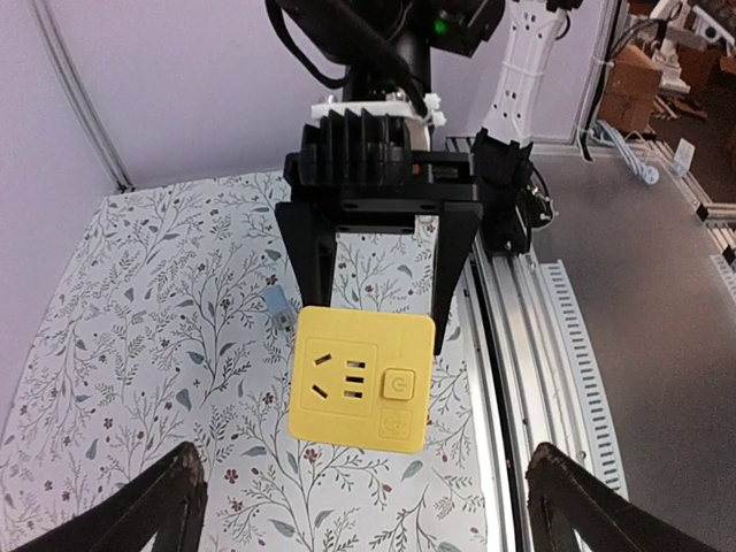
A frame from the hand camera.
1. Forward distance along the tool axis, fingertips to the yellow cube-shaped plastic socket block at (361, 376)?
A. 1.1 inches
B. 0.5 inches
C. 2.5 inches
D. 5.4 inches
C. 2.5 inches
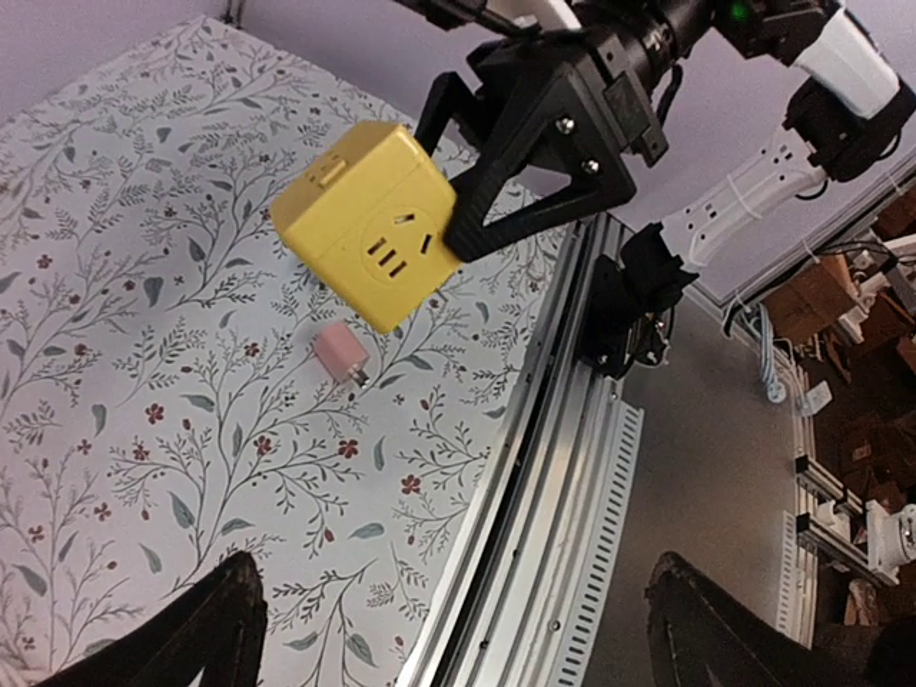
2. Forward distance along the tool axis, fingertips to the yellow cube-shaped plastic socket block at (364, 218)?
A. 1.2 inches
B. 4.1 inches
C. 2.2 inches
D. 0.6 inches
B. 4.1 inches
